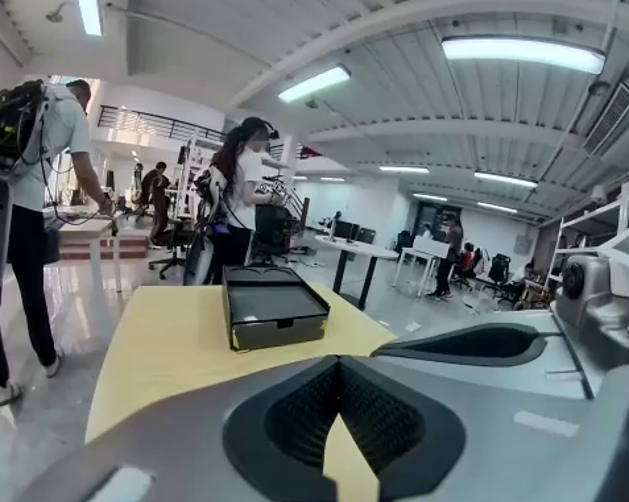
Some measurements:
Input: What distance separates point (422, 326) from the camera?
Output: ~12.119 m.
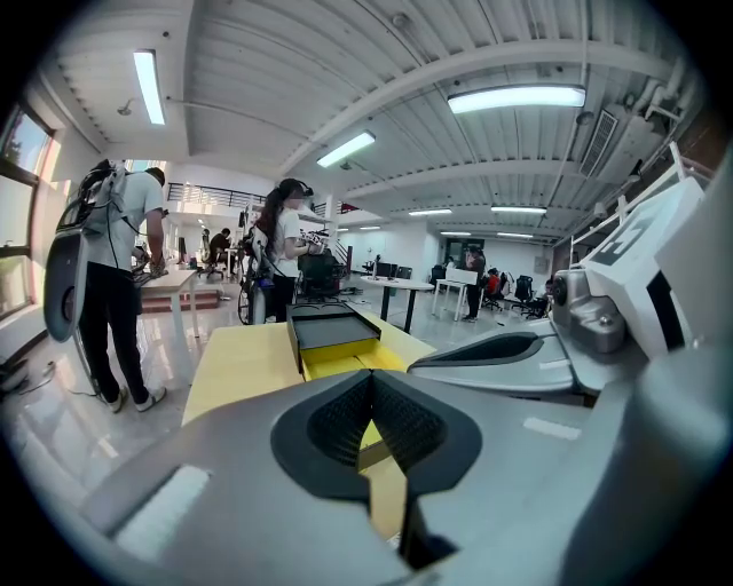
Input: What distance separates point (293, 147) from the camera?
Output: ~12.383 m.
